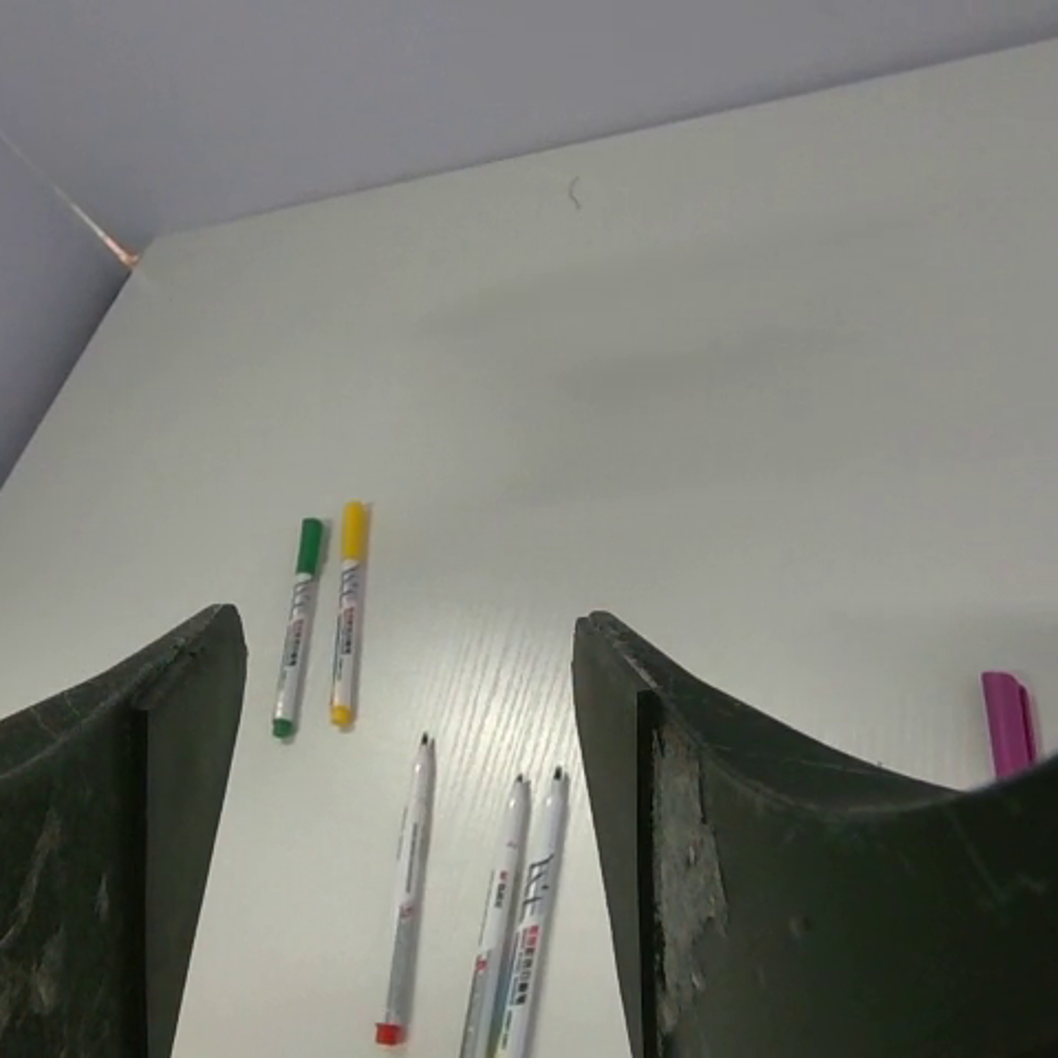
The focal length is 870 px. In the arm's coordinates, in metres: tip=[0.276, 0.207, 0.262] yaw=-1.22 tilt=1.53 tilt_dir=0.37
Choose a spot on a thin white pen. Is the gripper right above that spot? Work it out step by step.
Thin white pen: pixel (545, 858)
Going straight down, the gripper lands at: (737, 917)
Gap right in the picture ≈ -0.073 m
Gap up in the picture ≈ 0.030 m
Picture right, in the arm's axes = (cos(yaw), sin(yaw)) = (cos(-1.22), sin(-1.22)) = (0.344, -0.939)
Picture up, in the arm's axes = (-sin(yaw), cos(yaw)) = (0.939, 0.344)
Move = gap right × picture right + gap up × picture up = -0.073 × (0.344, -0.939) + 0.030 × (0.939, 0.344) = (0.003, 0.079) m
New position = tip + move = (0.276, 0.207) + (0.003, 0.079) = (0.279, 0.286) m
Distance to move = √(0.003² + 0.079²) = 0.079 m
Lined up (within 0.02 m)? 0.079 ≥ 0.02, so no
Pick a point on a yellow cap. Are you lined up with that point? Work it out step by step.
Yellow cap: pixel (353, 516)
Going straight down, the gripper lands at: (737, 917)
Gap right in the picture ≈ -0.179 m
Gap up in the picture ≈ 0.243 m
Picture right, in the arm's axes = (cos(yaw), sin(yaw)) = (cos(-1.22), sin(-1.22)) = (0.344, -0.939)
Picture up, in the arm's axes = (-sin(yaw), cos(yaw)) = (0.939, 0.344)
Move = gap right × picture right + gap up × picture up = -0.179 × (0.344, -0.939) + 0.243 × (0.939, 0.344) = (0.167, 0.252) m
New position = tip + move = (0.276, 0.207) + (0.167, 0.252) = (0.443, 0.459) m
Distance to move = √(0.167² + 0.252²) = 0.302 m
Lined up (within 0.02 m)? 0.302 ≥ 0.02, so no
